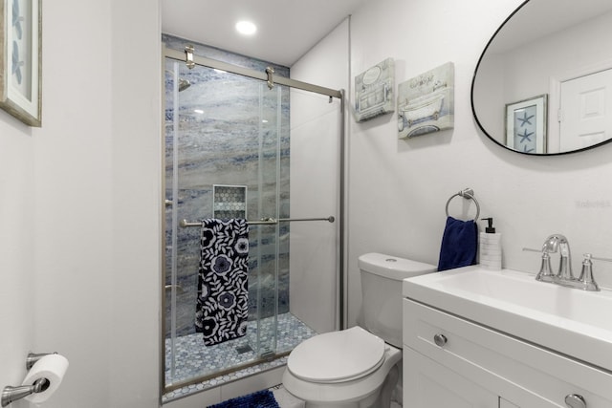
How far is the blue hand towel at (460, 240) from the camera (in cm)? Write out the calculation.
Edges: (450, 216), (450, 269)
Actual span ≈ 23.4 cm
Apparent span = 269 - 216 = 53 px
Focal length ≈ 280 px
Depth = focal length · actual span / apparent span = 280 · 23.4 / 53 = 123.6 cm
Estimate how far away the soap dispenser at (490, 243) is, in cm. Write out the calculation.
Edges: (490, 217), (490, 269)
Actual span ≈ 21.1 cm
Apparent span = 269 - 217 = 52 px
Depth = focal length · actual span / apparent span = 280 · 21.1 / 52 = 113.6 cm
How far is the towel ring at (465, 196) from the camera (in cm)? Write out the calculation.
Edges: (445, 206), (480, 206)
Actual span ≈ 15.5 cm
Apparent span = 480 - 445 = 35 px
Depth = focal length · actual span / apparent span = 280 · 15.5 / 35 = 124.0 cm
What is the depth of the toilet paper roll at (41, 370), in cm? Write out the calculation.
Edges: (59, 354), (30, 402)
Actual span ≈ 12.2 cm
Apparent span = √((59 - 30)² + (402 - 354)²) = 56 px
Depth = focal length · actual span / apparent span = 280 · 12.2 / 56 = 61.0 cm
